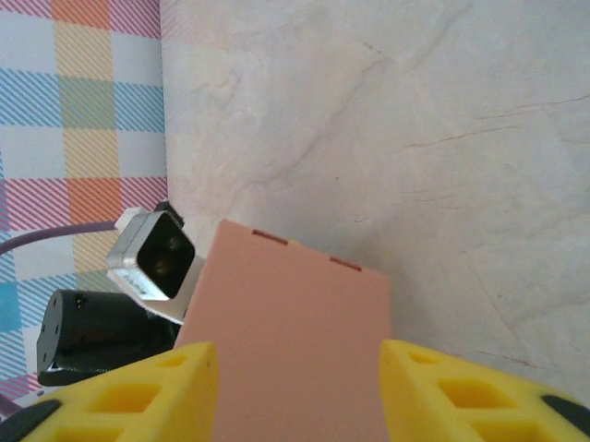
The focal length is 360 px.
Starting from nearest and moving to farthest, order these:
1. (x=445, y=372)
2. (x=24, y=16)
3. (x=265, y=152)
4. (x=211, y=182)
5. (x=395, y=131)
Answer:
(x=445, y=372), (x=395, y=131), (x=265, y=152), (x=211, y=182), (x=24, y=16)

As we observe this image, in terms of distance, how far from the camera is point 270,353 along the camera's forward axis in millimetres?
159

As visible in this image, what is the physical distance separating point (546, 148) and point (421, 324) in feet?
0.382

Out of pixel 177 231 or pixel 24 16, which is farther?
pixel 24 16

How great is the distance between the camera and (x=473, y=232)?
18.6 cm

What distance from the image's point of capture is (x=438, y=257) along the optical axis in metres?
0.204

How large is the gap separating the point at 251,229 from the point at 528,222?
0.132 metres

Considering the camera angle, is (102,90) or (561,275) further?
(102,90)

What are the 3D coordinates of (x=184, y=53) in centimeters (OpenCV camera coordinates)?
(-16.6, -25.0, 53.8)

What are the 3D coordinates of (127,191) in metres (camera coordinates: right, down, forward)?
(-0.323, -0.057, 0.695)

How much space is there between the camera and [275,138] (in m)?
0.341

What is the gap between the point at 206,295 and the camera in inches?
6.44

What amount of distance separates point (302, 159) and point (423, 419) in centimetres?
25.9

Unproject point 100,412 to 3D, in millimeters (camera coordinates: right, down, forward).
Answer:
(-36, 35, 65)

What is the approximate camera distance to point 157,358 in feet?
0.264

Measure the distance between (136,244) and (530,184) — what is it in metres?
0.201

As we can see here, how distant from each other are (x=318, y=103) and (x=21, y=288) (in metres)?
0.628

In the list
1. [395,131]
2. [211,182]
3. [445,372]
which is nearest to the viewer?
[445,372]

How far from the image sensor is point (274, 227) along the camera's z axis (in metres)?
0.355

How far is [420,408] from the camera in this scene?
2.57 inches

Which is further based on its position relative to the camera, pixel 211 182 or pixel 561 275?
pixel 211 182

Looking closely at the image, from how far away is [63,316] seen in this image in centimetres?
23.9

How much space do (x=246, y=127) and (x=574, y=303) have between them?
0.321 metres
